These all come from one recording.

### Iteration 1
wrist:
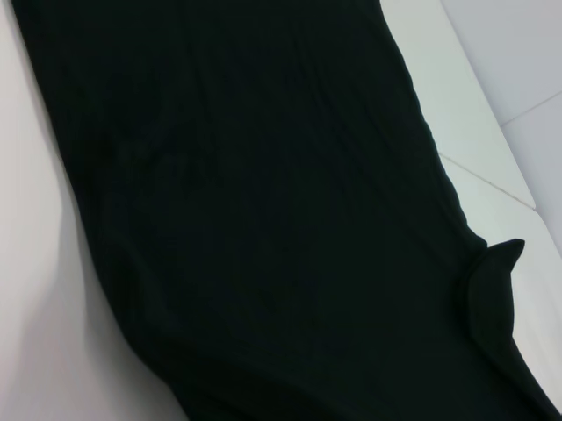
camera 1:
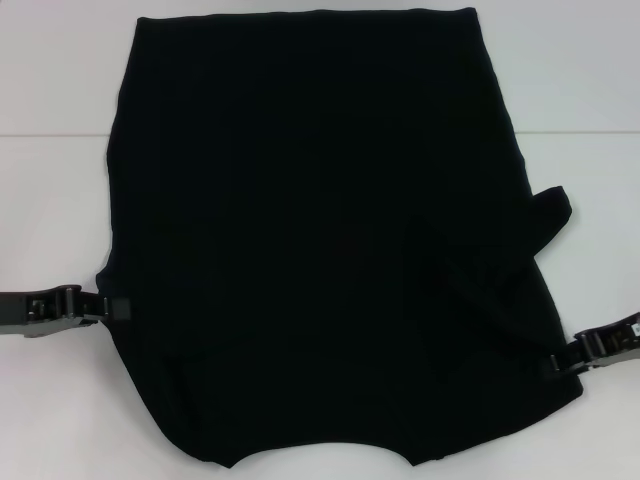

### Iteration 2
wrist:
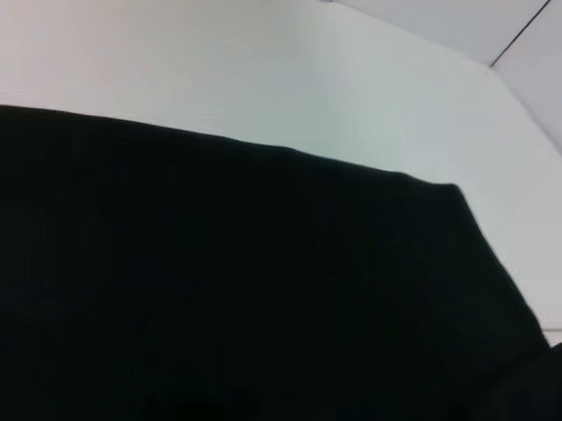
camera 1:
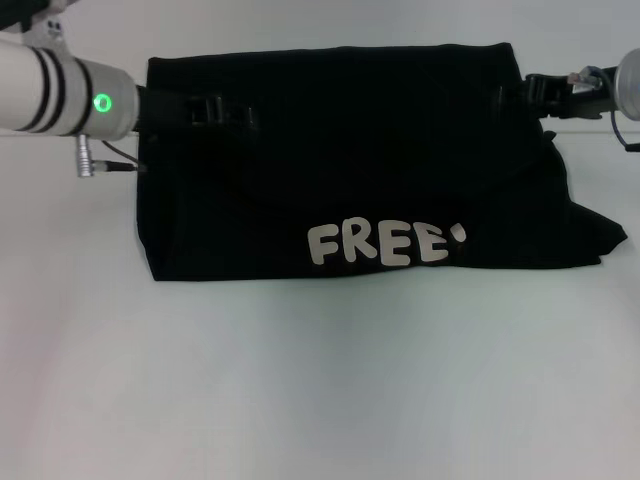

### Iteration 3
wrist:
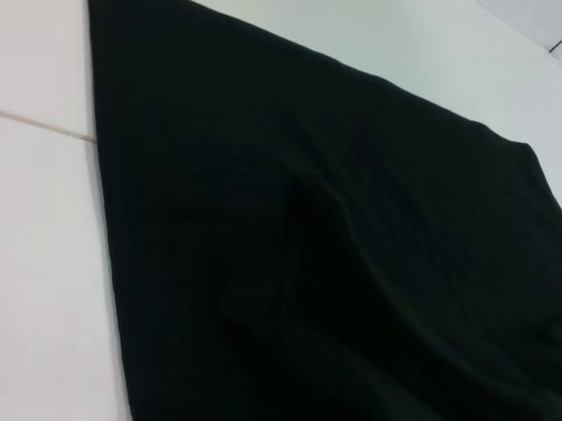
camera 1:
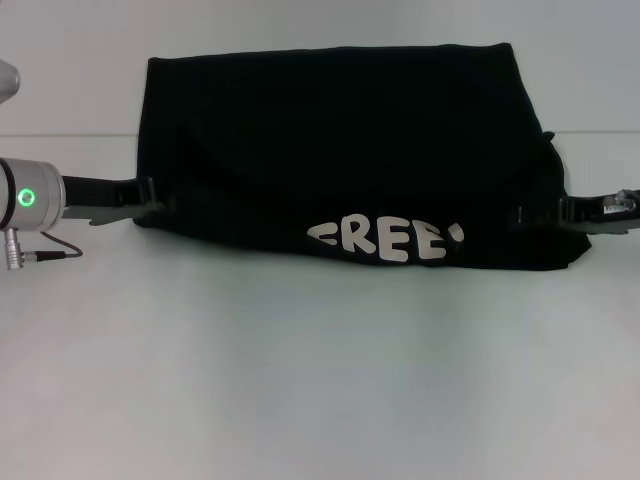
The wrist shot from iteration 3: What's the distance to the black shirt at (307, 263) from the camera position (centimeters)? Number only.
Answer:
32.0
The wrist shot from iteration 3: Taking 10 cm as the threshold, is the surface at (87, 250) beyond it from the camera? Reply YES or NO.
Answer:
YES
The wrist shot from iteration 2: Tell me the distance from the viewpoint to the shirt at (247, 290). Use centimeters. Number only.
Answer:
37.8
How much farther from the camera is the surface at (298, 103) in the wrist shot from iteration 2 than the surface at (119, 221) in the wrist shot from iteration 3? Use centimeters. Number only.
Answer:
32.0
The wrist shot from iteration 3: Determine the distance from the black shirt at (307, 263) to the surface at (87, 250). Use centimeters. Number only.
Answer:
12.9
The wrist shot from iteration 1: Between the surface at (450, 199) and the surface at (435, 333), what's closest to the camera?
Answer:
surface at (435, 333)
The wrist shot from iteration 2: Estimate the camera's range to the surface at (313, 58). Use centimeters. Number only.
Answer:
68.1
